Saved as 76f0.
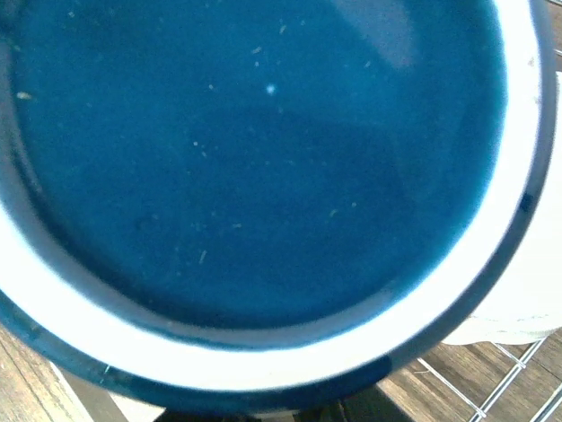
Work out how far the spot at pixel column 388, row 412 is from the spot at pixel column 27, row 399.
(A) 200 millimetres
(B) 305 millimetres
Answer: B
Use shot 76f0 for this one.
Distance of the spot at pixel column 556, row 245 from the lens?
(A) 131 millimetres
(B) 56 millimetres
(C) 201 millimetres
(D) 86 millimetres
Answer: A
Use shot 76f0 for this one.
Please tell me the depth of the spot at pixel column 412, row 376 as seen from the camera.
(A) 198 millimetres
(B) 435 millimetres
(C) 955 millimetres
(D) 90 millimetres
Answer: A
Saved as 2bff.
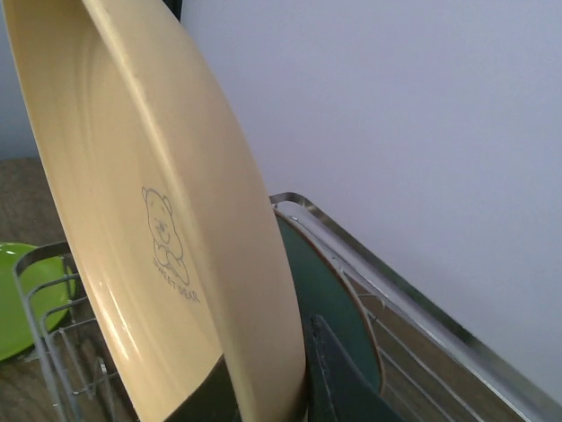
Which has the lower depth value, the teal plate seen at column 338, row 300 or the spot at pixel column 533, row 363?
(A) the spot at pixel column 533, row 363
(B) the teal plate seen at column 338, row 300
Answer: B
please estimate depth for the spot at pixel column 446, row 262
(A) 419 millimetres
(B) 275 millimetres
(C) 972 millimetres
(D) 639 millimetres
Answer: A
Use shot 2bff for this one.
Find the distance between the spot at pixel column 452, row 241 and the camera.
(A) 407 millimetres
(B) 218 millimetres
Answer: A
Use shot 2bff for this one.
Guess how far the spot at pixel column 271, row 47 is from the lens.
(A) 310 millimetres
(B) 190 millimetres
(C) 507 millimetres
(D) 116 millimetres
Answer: C
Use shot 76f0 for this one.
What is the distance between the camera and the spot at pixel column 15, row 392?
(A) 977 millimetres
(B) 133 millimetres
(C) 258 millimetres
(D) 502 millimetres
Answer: C
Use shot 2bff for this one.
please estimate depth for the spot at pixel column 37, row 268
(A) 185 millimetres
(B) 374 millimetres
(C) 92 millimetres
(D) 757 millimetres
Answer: B
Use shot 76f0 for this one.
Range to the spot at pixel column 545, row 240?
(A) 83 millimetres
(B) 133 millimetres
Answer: B
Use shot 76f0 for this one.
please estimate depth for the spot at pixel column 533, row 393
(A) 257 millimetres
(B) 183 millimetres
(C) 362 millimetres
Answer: B
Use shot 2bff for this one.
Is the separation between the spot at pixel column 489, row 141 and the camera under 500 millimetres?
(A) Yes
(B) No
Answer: A
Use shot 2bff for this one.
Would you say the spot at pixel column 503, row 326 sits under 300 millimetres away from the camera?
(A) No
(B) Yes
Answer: A
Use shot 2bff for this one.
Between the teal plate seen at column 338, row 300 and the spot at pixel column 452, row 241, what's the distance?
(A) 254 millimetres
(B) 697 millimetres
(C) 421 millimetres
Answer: A
